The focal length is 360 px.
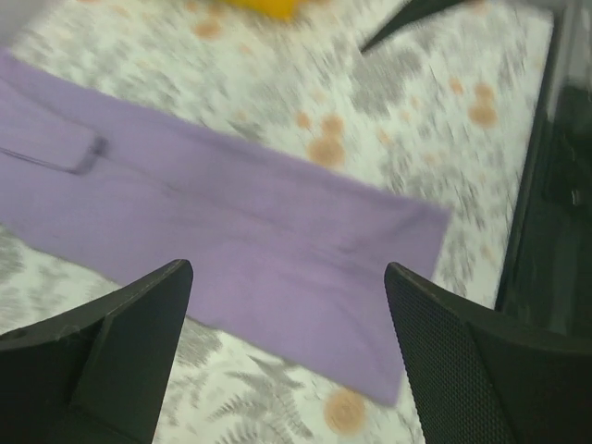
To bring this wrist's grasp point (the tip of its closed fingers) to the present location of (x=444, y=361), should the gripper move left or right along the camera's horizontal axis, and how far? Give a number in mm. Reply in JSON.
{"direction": "right", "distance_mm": 41}

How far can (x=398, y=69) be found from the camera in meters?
0.51

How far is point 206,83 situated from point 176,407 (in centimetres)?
39.6

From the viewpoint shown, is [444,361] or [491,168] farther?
[491,168]

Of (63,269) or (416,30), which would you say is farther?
(416,30)

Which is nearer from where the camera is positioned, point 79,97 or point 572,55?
point 79,97

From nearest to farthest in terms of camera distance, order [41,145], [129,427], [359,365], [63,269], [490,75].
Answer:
[129,427] < [359,365] < [63,269] < [41,145] < [490,75]

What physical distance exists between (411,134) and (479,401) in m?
0.44

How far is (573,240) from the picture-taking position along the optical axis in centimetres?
42.1

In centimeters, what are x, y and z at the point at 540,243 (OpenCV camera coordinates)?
(29.4, 2.1, 41.9)

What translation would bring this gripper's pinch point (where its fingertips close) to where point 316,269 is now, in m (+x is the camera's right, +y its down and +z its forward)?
(0.032, 0.031, 0.251)

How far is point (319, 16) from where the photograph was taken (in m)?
0.55

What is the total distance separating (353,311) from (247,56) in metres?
0.38

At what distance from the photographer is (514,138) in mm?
473

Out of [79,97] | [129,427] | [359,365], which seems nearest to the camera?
[129,427]

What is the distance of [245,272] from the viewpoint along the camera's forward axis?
397mm

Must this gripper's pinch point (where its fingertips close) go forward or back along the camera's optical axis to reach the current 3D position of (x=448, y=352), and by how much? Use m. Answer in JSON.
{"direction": "back", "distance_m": 0.059}

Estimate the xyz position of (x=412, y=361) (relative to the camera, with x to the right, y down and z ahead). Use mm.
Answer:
(40, 44, 116)

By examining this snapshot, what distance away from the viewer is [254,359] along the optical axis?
364mm

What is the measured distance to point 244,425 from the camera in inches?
13.47

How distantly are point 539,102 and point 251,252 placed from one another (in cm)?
44.7

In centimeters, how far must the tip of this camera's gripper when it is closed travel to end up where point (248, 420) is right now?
26.0

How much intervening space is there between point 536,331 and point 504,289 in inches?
14.67

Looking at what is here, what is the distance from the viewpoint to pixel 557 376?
53 millimetres

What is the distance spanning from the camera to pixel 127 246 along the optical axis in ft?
1.33

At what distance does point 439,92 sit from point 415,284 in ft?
1.52

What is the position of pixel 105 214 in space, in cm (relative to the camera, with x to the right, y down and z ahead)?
(-21.2, -1.3, 41.9)
